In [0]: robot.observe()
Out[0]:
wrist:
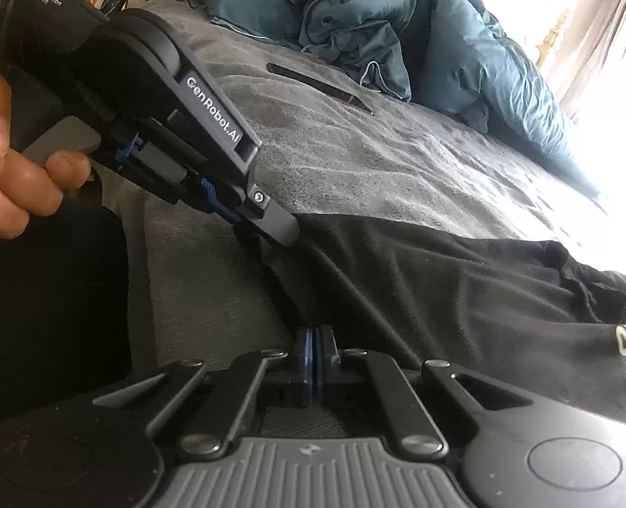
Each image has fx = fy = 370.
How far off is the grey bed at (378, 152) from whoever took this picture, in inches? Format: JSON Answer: {"estimate_in": 14.0}
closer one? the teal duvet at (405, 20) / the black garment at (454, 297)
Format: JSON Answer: {"estimate": "black garment"}
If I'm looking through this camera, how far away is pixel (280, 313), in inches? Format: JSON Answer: {"estimate_in": 7.0}
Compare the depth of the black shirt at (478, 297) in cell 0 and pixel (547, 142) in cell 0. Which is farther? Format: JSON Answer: {"estimate": "pixel (547, 142) in cell 0"}
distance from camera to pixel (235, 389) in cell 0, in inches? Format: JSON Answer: {"estimate_in": 3.0}
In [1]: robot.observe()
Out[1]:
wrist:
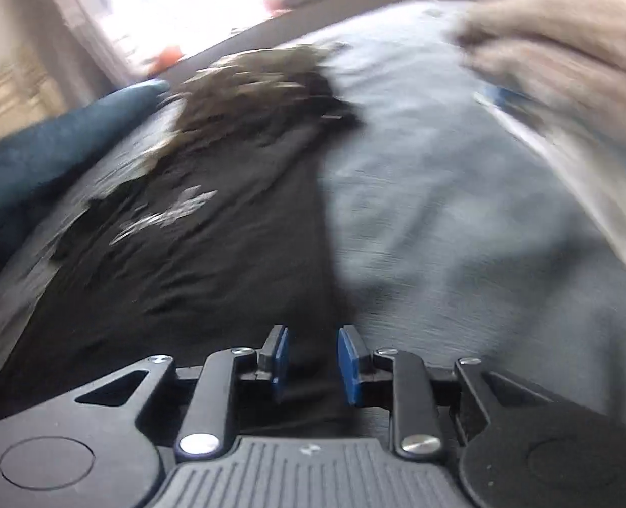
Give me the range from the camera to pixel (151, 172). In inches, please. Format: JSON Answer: {"estimate_in": 25.5}
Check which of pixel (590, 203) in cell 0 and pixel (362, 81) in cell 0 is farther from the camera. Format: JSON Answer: {"estimate": "pixel (590, 203) in cell 0"}
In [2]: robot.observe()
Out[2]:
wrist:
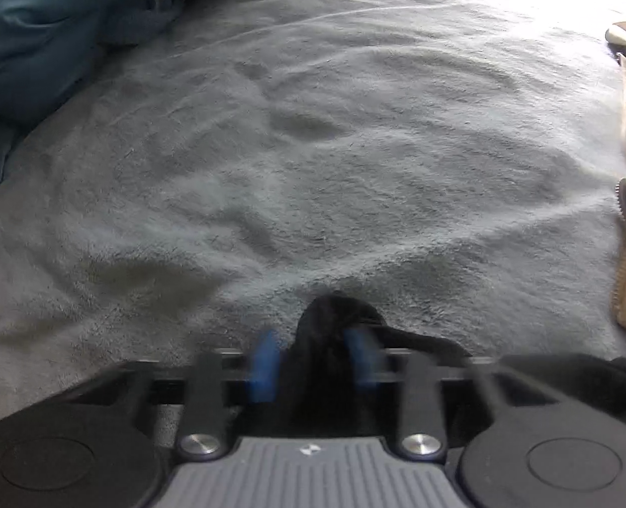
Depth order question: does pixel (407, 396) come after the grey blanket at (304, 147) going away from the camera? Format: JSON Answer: {"estimate": false}
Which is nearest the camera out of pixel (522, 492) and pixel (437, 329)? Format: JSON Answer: {"estimate": "pixel (522, 492)"}
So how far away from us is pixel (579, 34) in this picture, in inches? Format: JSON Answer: {"estimate_in": 11.8}
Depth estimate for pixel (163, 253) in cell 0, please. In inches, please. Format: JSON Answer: {"estimate_in": 7.7}
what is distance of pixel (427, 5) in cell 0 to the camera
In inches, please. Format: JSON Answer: {"estimate_in": 27.1}
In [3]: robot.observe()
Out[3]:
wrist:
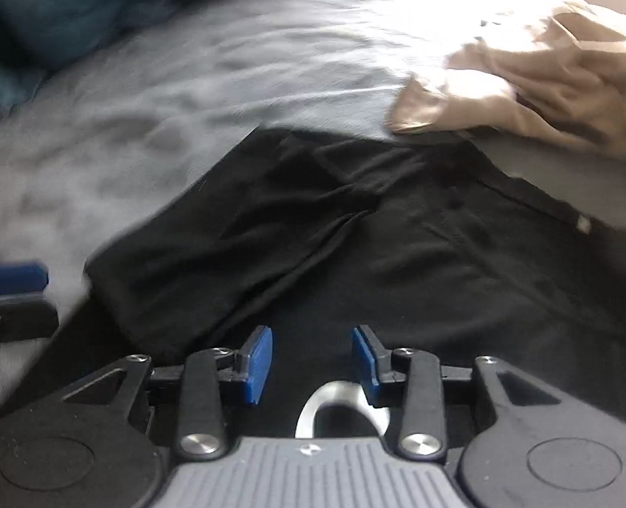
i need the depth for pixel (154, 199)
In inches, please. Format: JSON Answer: {"estimate_in": 9.9}
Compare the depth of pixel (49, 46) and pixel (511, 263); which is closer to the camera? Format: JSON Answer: {"estimate": "pixel (511, 263)"}
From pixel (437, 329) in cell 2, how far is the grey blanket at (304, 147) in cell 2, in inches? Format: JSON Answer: {"estimate_in": 6.0}
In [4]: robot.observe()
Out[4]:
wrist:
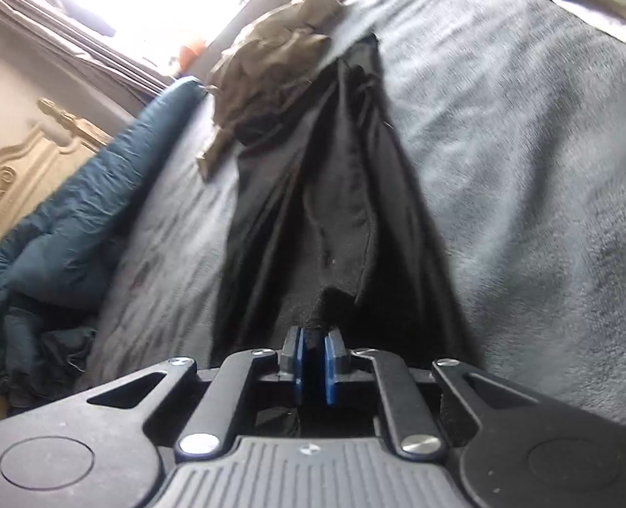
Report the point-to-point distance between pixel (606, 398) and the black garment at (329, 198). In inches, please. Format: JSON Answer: {"estimate_in": 9.5}
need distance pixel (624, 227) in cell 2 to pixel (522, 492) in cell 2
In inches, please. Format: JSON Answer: {"estimate_in": 8.3}
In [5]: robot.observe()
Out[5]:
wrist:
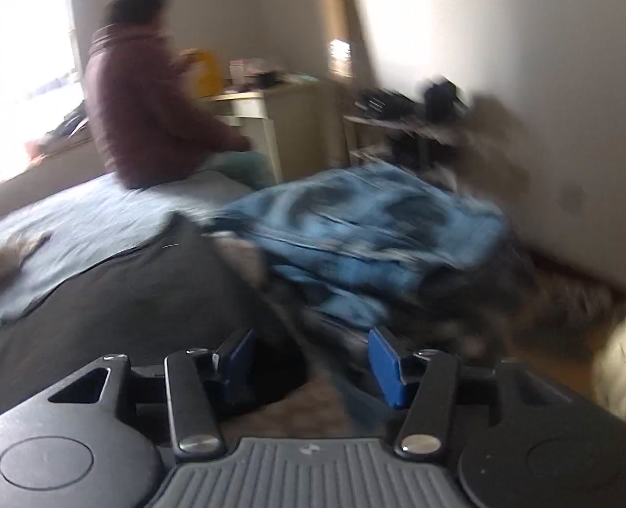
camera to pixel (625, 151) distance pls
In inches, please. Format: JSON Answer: {"estimate_in": 29.2}
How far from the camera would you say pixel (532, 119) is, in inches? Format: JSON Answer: {"estimate_in": 37.9}
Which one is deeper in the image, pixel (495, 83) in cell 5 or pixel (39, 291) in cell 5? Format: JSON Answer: {"estimate": "pixel (495, 83) in cell 5"}
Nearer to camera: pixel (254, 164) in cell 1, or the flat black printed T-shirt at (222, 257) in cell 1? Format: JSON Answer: {"estimate": "flat black printed T-shirt at (222, 257) in cell 1"}
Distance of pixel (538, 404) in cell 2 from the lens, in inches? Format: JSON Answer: {"estimate_in": 2.5}
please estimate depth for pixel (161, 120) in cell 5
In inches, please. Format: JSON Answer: {"estimate_in": 41.6}
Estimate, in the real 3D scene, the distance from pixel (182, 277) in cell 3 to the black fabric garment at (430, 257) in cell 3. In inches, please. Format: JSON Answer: {"estimate_in": 5.5}
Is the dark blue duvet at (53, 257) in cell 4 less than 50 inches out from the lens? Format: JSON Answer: {"estimate": true}
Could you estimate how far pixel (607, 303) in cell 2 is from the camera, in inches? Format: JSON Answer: {"estimate_in": 6.0}
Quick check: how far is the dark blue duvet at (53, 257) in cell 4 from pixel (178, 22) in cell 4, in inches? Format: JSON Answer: {"estimate_in": 83.0}
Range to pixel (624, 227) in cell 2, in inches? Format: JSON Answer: {"estimate_in": 6.6}
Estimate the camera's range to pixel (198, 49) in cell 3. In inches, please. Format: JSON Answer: {"estimate_in": 17.2}
